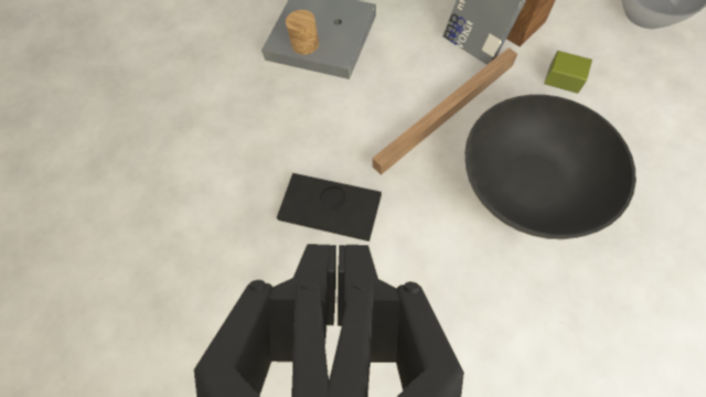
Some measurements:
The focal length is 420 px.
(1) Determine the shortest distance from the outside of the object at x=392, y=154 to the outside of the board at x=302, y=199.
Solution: Around 2.1 centimeters.
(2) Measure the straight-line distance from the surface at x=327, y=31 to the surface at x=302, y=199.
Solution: Around 21.3 centimeters.
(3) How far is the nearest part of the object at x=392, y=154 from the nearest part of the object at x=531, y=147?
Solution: Around 3.9 centimeters.
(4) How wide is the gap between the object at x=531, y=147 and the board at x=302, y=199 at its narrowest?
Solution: Around 8.3 centimeters.
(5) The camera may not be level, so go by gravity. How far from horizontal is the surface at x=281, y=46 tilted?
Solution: Around 0 degrees.
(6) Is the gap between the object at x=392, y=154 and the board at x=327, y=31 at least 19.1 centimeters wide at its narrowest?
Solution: No.
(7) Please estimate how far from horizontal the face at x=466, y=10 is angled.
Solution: Around 69 degrees.
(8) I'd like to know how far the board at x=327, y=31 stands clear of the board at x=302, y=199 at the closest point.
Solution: Around 13.4 centimeters.
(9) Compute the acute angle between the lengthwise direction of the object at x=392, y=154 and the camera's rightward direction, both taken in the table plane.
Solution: Around 41 degrees.
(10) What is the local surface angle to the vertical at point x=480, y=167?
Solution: Around 48 degrees.
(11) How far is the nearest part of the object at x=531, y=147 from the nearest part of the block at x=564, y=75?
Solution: Around 5.3 centimeters.
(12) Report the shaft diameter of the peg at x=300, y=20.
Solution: Around 3.2 centimeters.
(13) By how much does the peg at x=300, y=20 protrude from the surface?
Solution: Around 3.4 centimeters.
